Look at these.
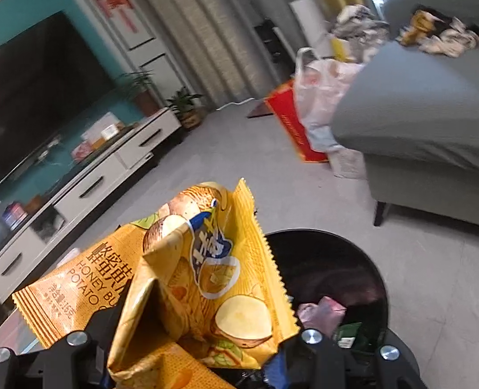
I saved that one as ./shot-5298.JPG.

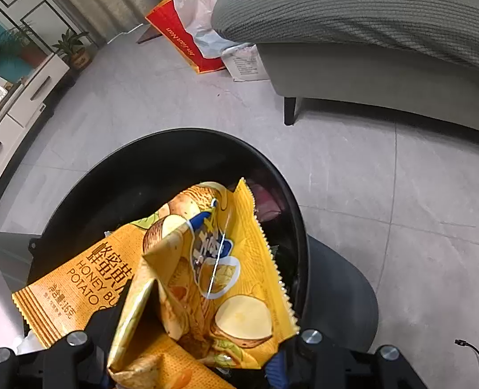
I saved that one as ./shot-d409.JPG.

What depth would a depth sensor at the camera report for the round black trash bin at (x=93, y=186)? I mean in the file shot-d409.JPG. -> 0.23 metres
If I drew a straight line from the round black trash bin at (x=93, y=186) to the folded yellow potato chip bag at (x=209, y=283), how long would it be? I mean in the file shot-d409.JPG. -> 0.18 metres
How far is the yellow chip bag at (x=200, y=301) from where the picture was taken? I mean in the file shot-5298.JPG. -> 0.10 metres
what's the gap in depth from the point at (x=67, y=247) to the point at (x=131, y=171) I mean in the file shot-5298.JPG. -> 0.32 metres
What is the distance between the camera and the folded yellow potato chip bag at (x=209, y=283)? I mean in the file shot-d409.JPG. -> 0.11 metres
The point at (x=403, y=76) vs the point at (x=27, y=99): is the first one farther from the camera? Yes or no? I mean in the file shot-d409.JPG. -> no
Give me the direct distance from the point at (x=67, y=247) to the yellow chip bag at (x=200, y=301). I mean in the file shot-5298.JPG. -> 2.08 metres
